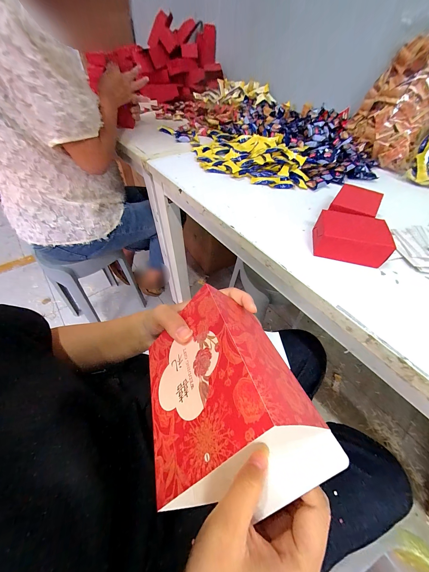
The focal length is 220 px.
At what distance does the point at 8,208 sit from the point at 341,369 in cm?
130.3

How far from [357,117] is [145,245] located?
909 millimetres

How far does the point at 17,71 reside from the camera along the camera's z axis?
410mm

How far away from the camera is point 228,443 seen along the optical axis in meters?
0.124

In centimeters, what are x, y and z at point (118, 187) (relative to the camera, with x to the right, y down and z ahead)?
(-31.6, -32.3, 71.9)

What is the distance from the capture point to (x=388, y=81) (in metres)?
0.579

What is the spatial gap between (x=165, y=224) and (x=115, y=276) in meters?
0.547

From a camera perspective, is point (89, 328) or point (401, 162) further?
point (401, 162)

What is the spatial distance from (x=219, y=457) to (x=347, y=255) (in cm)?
35.3

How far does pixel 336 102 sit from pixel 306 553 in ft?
5.619

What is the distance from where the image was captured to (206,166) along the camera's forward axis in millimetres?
581

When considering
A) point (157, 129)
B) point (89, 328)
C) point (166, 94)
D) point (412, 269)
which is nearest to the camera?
point (89, 328)

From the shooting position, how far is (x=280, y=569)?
0.409ft

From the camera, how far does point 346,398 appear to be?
894mm

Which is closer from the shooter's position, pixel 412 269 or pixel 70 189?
pixel 412 269

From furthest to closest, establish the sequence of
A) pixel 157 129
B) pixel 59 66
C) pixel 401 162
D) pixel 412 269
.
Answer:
pixel 157 129, pixel 401 162, pixel 59 66, pixel 412 269

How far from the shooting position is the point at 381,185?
560 mm

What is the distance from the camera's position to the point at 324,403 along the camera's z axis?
2.877 feet

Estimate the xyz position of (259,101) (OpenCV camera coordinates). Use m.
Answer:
(0.177, -0.720, 0.854)

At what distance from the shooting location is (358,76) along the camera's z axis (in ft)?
3.649

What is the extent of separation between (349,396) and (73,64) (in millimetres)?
1322

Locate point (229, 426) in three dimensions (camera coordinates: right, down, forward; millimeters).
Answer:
(9, 82, 128)

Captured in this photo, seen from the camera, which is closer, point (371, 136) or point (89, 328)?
point (89, 328)
